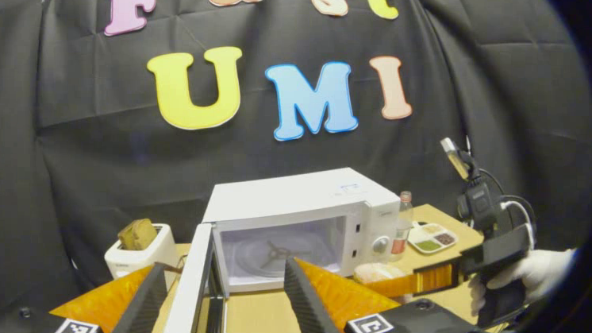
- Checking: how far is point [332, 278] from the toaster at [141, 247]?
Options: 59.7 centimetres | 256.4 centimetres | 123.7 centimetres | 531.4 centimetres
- 59.7 centimetres
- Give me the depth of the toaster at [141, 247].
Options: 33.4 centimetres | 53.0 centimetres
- 53.0 centimetres
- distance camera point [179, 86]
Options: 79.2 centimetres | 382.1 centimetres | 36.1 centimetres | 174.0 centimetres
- 79.2 centimetres
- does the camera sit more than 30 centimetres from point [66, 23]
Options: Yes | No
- Yes
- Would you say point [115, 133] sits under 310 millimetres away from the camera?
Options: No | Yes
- No
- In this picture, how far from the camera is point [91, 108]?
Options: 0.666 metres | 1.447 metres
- 0.666 metres
